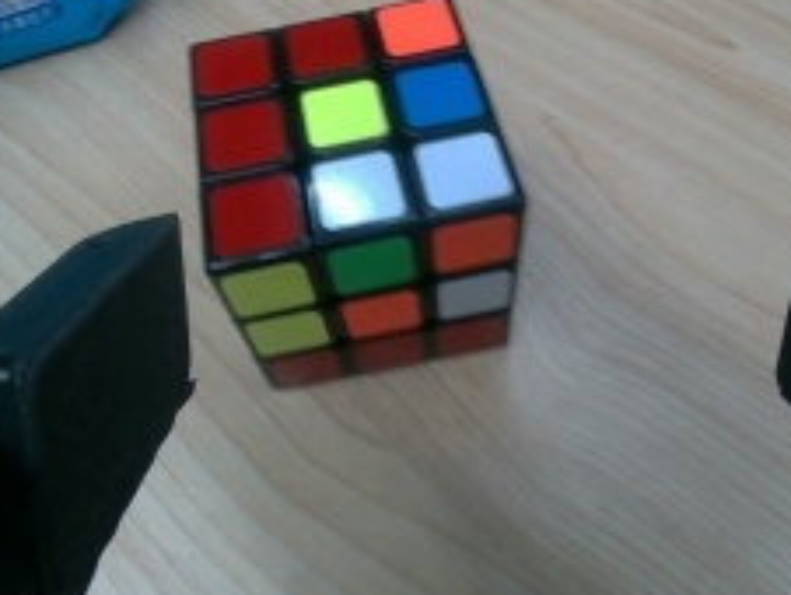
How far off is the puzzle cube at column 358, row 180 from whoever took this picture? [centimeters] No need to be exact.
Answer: around 13 centimeters
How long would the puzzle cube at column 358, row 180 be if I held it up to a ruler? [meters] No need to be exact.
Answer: around 0.07 meters
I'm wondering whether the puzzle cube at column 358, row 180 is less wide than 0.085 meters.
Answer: yes
